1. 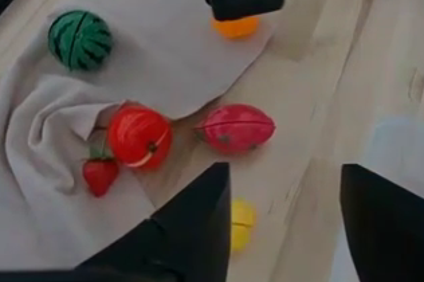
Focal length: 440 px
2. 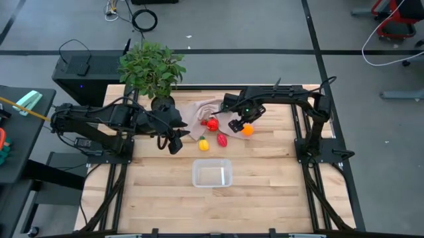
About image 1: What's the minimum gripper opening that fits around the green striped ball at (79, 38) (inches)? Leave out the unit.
2.4

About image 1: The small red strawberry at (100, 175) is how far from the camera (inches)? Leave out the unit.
15.5

